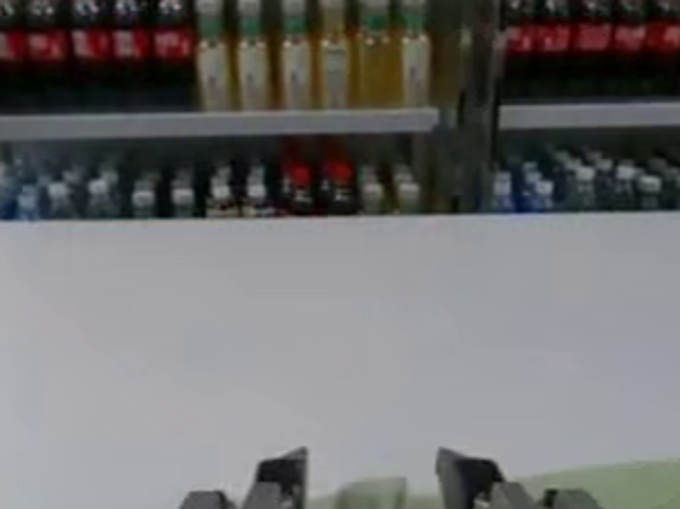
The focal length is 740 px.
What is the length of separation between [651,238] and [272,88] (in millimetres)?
887

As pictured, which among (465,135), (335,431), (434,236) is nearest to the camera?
(335,431)

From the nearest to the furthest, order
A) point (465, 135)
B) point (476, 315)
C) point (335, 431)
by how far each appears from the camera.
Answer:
point (335, 431) → point (476, 315) → point (465, 135)

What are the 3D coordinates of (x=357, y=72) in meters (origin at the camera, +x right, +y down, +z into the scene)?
(0.032, -0.325, 1.345)

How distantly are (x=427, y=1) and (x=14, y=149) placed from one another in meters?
0.89

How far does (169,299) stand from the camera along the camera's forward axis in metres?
0.47

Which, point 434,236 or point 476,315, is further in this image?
point 434,236

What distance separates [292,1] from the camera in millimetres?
1288

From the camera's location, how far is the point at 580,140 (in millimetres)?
1629

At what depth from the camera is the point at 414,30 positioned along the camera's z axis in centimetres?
132.5

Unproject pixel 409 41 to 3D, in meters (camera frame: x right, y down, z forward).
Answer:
(0.123, -0.375, 1.326)

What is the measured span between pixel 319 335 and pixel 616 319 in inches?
7.26

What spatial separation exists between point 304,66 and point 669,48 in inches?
26.53

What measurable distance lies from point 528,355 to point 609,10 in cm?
113.3

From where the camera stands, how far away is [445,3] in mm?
1284

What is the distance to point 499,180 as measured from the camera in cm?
145.2

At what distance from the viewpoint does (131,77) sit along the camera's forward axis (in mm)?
1292

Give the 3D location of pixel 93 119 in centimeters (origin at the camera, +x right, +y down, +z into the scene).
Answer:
(-42.2, -22.9, 126.8)

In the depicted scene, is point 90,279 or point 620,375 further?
point 90,279

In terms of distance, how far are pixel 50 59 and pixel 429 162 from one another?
694 millimetres

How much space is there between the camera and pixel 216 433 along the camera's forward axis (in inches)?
13.29

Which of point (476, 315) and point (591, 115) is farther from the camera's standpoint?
point (591, 115)

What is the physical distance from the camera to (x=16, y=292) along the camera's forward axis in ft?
1.53
